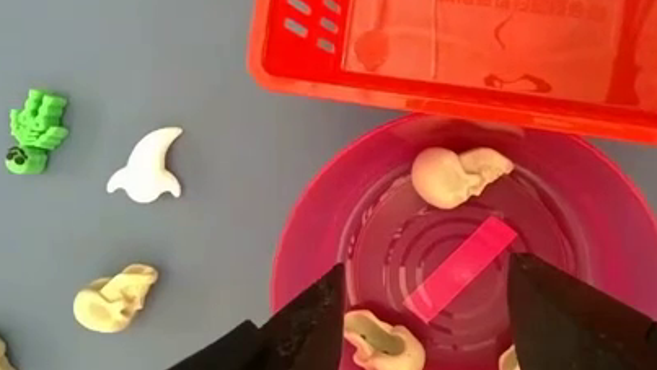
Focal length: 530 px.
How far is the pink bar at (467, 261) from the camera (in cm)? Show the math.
Real size ≈ 4.8 cm
Endpoints: (414, 312), (506, 225)
Size in the image = sqrt((506 - 414)^2 + (312 - 225)^2) = 127 px
Distance = focal length * real size / size in the image = 530 * 4.8 / 127 = 20.0 cm
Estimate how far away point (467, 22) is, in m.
0.191
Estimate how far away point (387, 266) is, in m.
0.201
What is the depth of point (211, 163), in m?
0.210
